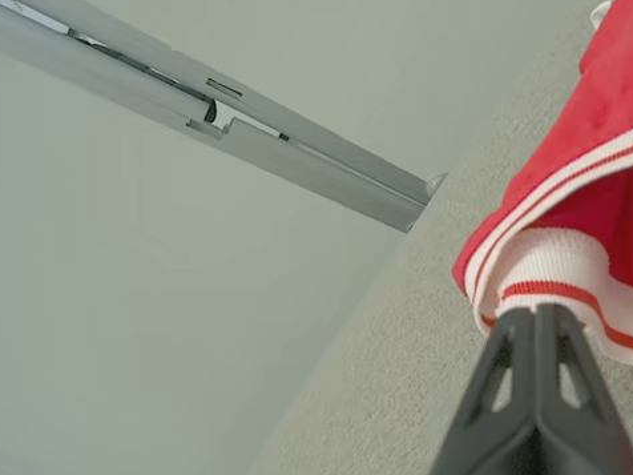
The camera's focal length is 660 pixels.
(1) Which is more close to camera, the spot at pixel (282, 174) or the spot at pixel (612, 69)?
Solution: The spot at pixel (612, 69), it seems.
(2) Work out how far the spot at pixel (59, 253) is from the camera's viewpoint. (in centimeters)
Solution: The camera is 82.5 centimeters from the spot at pixel (59, 253).
(3) How far is the spot at pixel (418, 28) located from the spot at pixel (282, 174), in centimeters?
Solution: Roughly 22.0 centimeters.
(4) Given 200 centimeters, is the spot at pixel (418, 28) nearer the camera than that? Reply YES or NO.
Solution: YES
(5) How far is it from the spot at pixel (361, 200) over to the spot at pixel (620, 124), in centimeters?
Solution: Roughly 64.8 centimeters.
(6) Is the spot at pixel (361, 200) at a shallower depth than the spot at pixel (620, 124)? Reply YES or NO.
Solution: NO
